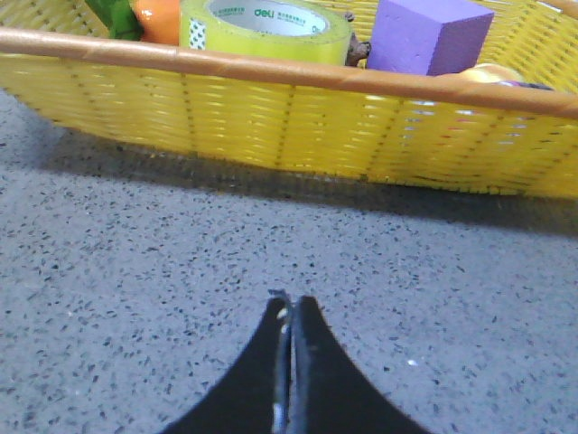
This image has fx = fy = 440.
Distance, please: fingertips to the yellow basket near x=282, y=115.
Answer:
The yellow basket lies roughly 10.5 cm from the fingertips.
In this picture, the purple foam block is left of the gripper or right?
Answer:
Measured against the claw, the purple foam block lies right.
how far forward along the gripper's pointing direction is the purple foam block relative to the finger tips
Answer:
Moving straight along its axis, the tool tip reaches the level of the purple foam block after 23.6 cm.
I want to point straight at the purple foam block. In my camera view, up or down?
Answer:
To be aimed dead at the purple foam block, I should move in my camera view up.
